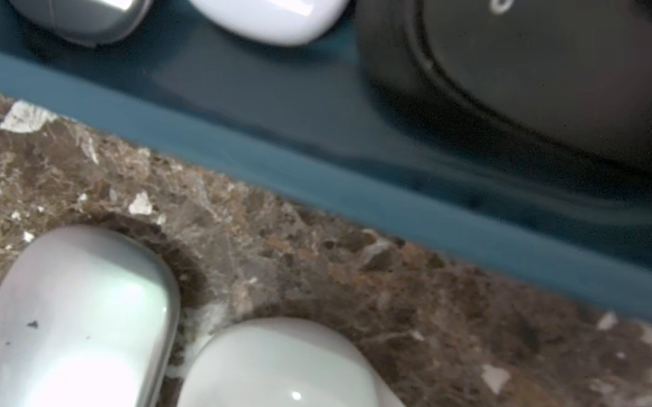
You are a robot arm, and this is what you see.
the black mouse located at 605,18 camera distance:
0.09 m
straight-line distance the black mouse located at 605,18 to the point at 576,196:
0.04 m
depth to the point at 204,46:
0.13 m
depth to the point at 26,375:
0.11 m
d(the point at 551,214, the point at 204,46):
0.11 m
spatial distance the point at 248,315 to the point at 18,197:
0.09 m
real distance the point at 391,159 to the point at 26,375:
0.12 m
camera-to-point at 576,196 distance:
0.11 m
